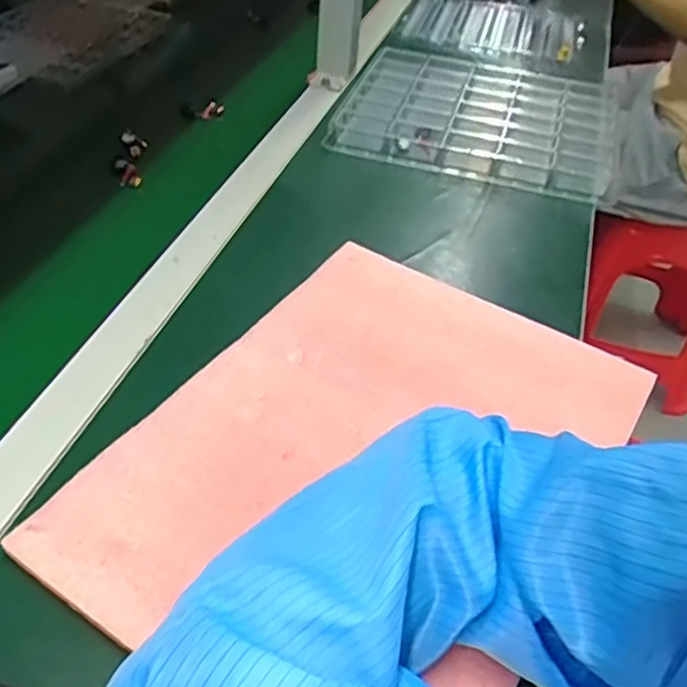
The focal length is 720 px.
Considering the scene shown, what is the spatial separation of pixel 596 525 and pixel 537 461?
0.054m

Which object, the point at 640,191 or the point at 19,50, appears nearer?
the point at 19,50

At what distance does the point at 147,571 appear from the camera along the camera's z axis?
0.372 m

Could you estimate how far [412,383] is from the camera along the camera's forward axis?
483mm

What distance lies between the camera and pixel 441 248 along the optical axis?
2.033 ft

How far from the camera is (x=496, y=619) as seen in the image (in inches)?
12.69

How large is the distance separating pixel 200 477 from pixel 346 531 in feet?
0.431

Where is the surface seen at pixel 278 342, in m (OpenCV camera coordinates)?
(-0.045, -0.001, 0.502)

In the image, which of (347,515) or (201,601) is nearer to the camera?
(201,601)

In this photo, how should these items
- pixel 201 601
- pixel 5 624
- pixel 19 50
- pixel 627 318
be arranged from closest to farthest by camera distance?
pixel 201 601 → pixel 5 624 → pixel 19 50 → pixel 627 318

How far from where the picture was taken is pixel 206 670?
0.253 meters

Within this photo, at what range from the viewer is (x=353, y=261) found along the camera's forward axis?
0.568 m

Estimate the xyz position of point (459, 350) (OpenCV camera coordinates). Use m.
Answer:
(0.079, 0.005, 0.496)

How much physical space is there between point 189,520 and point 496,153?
1.519 ft

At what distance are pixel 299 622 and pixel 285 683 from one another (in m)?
0.032

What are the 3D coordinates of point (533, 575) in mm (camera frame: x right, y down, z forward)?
(80, 98, 305)

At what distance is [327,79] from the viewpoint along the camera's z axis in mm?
835

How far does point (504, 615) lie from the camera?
32.1 cm

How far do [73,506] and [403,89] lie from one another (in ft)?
1.855

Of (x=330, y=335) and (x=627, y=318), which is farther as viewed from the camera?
(x=627, y=318)

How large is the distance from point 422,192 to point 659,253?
80.6 cm

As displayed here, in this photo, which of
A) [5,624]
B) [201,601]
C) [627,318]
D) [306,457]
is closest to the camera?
[201,601]

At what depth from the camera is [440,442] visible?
1.180ft
